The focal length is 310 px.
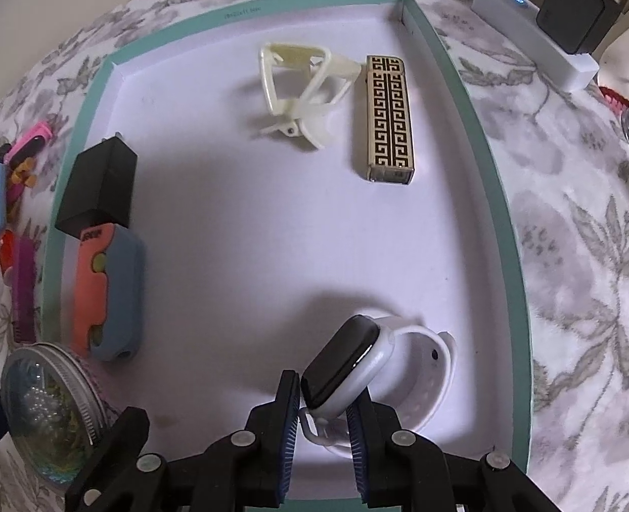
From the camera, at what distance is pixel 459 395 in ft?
0.382

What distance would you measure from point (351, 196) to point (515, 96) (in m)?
0.141

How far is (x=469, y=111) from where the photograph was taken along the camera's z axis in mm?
123

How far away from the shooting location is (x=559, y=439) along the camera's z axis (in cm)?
10.3

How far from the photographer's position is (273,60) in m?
0.111

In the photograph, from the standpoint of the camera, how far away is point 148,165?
163mm

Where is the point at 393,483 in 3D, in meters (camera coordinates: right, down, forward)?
(0.019, 0.054, 0.059)

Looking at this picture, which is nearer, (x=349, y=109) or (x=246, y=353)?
(x=246, y=353)

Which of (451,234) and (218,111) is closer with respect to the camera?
(451,234)

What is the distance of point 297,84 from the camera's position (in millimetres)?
165

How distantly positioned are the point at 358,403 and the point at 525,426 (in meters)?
0.071

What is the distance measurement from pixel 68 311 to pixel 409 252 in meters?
0.188

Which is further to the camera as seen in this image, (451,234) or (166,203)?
(166,203)

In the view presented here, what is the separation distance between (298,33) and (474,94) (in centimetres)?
12.4

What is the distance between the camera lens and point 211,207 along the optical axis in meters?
0.150

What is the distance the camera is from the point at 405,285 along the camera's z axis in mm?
131

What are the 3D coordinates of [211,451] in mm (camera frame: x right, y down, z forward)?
(-27, 50, 66)
